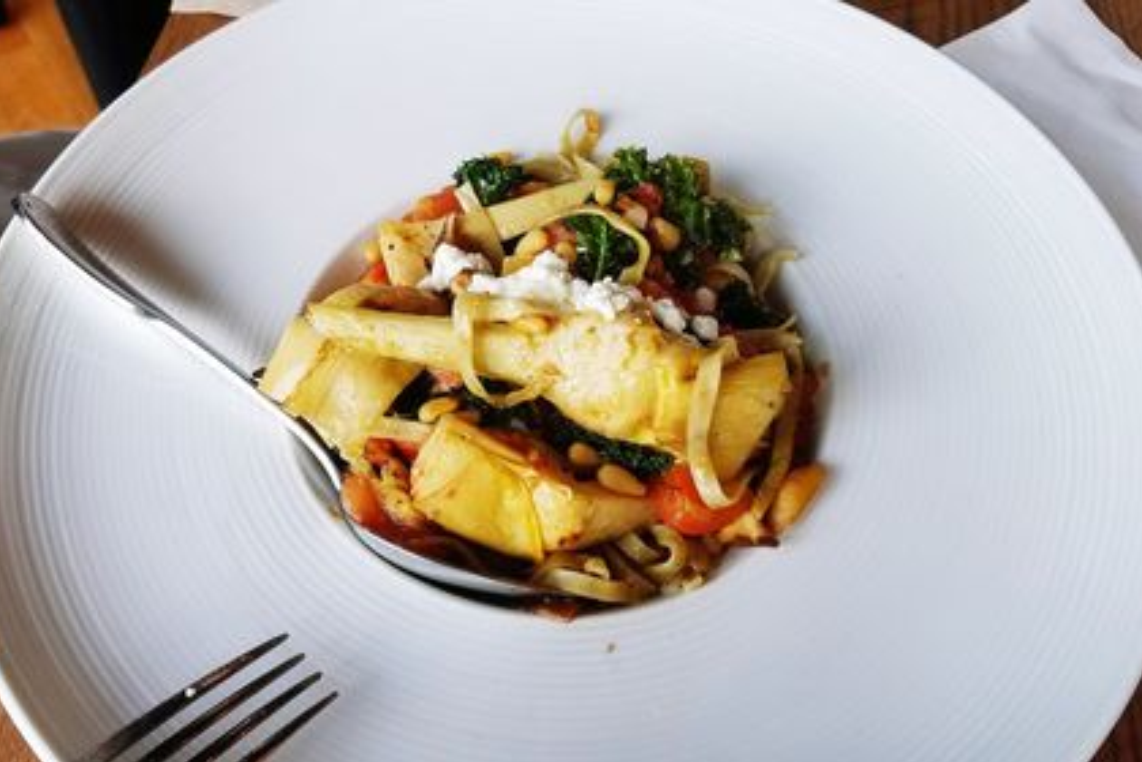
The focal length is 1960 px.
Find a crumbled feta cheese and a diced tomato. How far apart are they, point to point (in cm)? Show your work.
Crumbled feta cheese: pixel (558, 287), depth ≈ 44.6 cm
Diced tomato: pixel (691, 504), depth ≈ 44.4 cm
Difference across the image ≈ 5.8 cm
Depth difference = 44.6 - 44.4 = 0.2 cm
Straight-line distance = √(difference across the image² + depth difference²) = √(5.8² + 0.2²) = 5.8 cm
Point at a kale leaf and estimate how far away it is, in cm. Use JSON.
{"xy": [566, 434], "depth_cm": 45.7}
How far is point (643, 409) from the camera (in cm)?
42.8
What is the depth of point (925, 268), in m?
0.47
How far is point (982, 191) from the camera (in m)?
0.47
